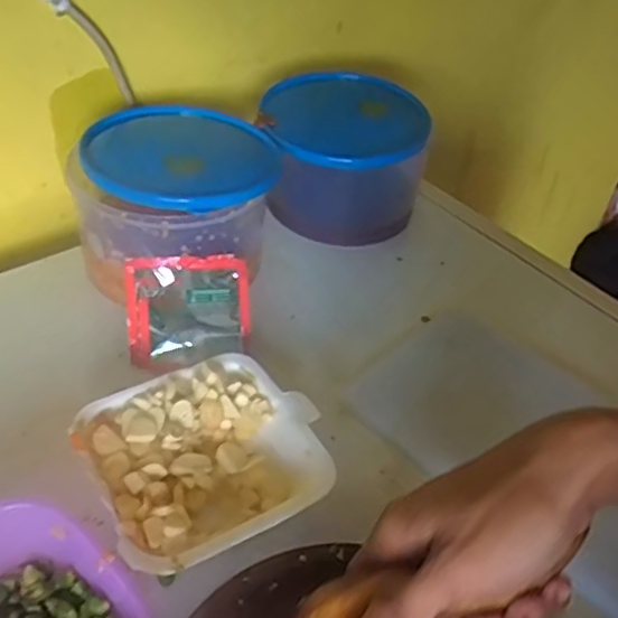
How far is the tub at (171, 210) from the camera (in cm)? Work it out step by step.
Opposite edges: (64, 173), (279, 173)
Physical size ≈ 16.9 cm
Size in the image = 279 - 64 = 215 px
Focal length ≈ 660 px
Distance from the camera = focal length * physical size / size in the image = 660 * 16.9 / 215 = 51.9 cm
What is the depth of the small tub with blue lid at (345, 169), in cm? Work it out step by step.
Opposite edges: (346, 72), (346, 246)
Physical size ≈ 15.7 cm
Size in the image = 246 - 72 = 174 px
Distance from the camera = focal length * physical size / size in the image = 660 * 15.7 / 174 = 59.6 cm
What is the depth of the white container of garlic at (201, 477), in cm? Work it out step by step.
Opposite edges: (102, 500), (316, 408)
Physical size ≈ 14.1 cm
Size in the image = sqrt((316 - 102)^2 + (500 - 408)^2) = 233 px
Distance from the camera = focal length * physical size / size in the image = 660 * 14.1 / 233 = 39.9 cm
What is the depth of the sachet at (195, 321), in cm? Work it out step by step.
Opposite edges: (126, 312), (250, 312)
Physical size ≈ 9.0 cm
Size in the image = 250 - 126 = 124 px
Distance from the camera = focal length * physical size / size in the image = 660 * 9.0 / 124 = 47.9 cm
